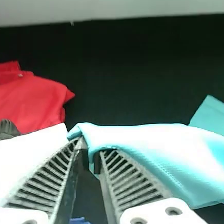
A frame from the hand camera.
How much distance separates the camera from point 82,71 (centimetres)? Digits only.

49.8

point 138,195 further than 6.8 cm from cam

yes

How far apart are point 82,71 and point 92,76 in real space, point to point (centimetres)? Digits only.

3.4

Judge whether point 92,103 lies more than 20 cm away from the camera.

yes

